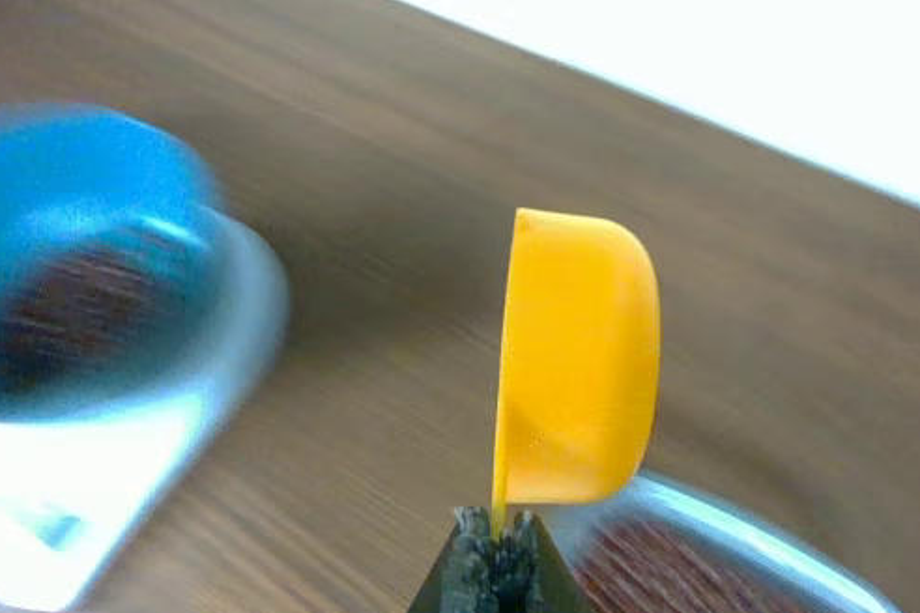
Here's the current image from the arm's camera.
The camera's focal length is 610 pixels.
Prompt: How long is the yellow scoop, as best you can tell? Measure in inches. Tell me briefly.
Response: Best guess, 2 in.

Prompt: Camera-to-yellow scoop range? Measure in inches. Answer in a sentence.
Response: It's roughly 4 in from the lens.

